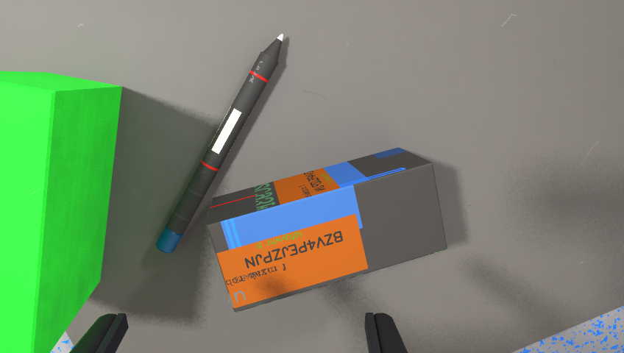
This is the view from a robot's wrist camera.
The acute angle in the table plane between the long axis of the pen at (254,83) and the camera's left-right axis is 59 deg.
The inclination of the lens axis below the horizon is 74 deg.
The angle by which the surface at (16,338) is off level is 0 deg.
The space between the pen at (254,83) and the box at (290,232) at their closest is 0.2 inches.
